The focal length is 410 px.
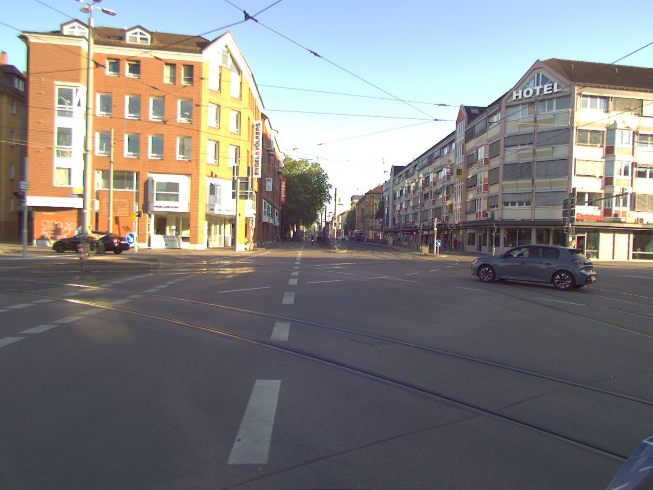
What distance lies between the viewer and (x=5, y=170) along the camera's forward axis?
4133cm

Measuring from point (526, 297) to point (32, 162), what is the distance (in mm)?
38195

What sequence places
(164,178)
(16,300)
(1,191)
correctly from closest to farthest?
1. (16,300)
2. (164,178)
3. (1,191)

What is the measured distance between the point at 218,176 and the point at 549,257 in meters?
31.0

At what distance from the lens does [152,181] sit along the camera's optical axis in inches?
1429

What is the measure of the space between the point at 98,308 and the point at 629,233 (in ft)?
156

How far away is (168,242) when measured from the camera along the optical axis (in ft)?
123

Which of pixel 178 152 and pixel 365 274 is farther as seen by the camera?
pixel 178 152

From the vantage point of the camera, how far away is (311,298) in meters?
9.20

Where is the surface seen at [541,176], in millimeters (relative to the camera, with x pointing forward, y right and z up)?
(40419, 21667, 6602)

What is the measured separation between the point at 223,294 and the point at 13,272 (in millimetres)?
7797

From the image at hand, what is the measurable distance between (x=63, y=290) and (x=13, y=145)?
4387 cm

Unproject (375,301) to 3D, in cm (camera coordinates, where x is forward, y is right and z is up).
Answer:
(897, 109, -121)

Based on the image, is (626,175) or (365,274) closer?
(365,274)

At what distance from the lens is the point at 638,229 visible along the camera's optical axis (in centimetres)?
4595

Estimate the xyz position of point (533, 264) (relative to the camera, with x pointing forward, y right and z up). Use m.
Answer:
(13.61, 7.00, -0.63)

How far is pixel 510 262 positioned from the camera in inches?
557

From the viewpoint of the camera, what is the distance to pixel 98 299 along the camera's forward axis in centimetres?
840

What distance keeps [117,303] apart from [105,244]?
18250 millimetres

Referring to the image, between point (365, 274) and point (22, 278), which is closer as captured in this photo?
point (22, 278)

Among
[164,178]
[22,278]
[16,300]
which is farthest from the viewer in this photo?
[164,178]

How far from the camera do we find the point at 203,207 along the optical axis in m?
36.6

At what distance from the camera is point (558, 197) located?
3968 centimetres
